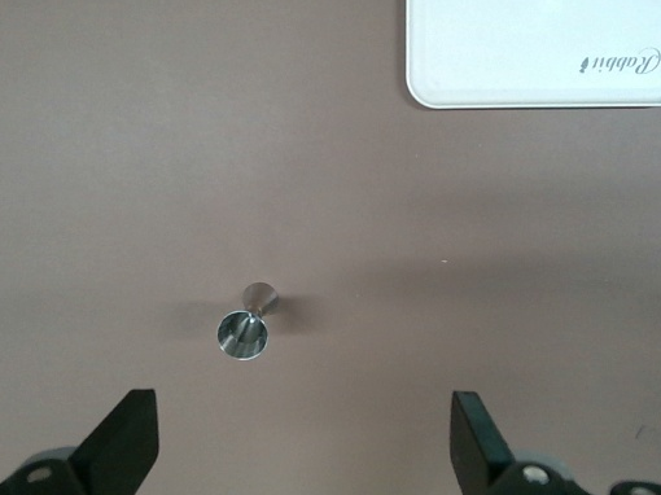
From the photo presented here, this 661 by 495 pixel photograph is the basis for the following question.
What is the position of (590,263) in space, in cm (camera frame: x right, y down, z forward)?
(29.8, 1.8, 57.0)

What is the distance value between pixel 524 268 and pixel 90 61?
0.532 metres

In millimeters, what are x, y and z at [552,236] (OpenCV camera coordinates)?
(252, -13, 565)

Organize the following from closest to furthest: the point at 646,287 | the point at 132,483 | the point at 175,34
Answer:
the point at 132,483
the point at 175,34
the point at 646,287

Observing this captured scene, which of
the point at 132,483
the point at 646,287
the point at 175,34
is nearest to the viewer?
the point at 132,483

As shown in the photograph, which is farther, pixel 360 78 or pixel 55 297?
pixel 55 297

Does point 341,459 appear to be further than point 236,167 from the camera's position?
Yes

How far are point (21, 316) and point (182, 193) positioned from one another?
9.47 inches

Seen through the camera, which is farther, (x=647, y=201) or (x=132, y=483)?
(x=647, y=201)

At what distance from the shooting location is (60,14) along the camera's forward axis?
0.526 meters

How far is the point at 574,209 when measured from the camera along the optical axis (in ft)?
1.835

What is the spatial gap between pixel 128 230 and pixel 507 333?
450 millimetres

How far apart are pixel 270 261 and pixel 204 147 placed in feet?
0.478

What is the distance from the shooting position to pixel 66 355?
59.3 centimetres

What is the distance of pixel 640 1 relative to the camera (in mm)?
518

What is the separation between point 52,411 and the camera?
0.605m

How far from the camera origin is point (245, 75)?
536 millimetres

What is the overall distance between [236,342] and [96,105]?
303mm

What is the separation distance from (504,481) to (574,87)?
1.749ft

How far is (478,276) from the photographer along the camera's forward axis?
0.574m

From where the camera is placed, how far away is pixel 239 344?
47.5 cm

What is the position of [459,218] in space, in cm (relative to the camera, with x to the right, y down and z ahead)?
(14.5, -3.3, 56.2)

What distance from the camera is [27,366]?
0.595m
